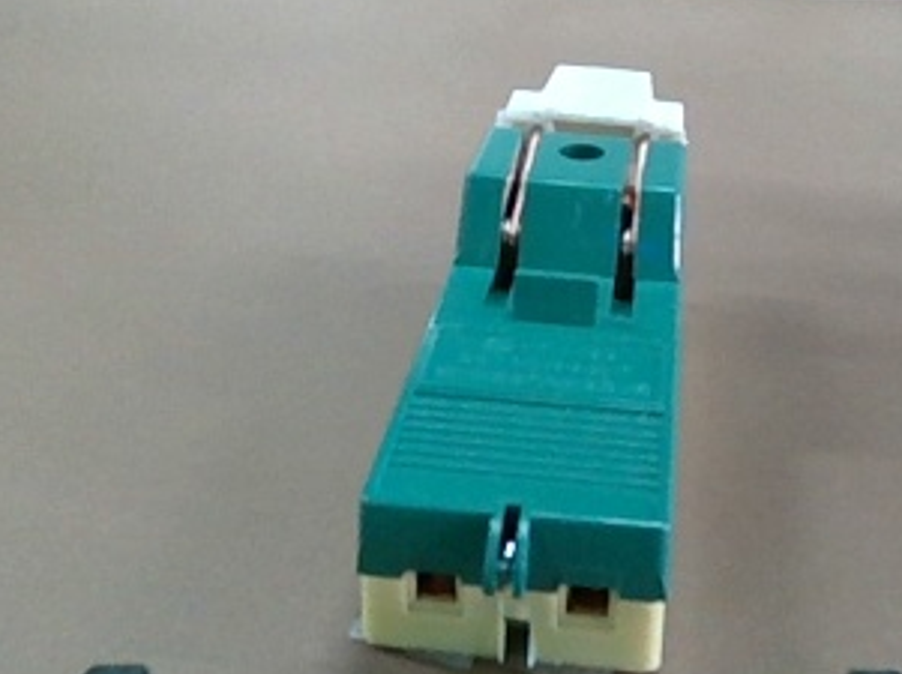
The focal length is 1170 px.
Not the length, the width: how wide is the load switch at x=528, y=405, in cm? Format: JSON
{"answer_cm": 4.3}
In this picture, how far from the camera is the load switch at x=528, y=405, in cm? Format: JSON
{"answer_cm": 18.0}
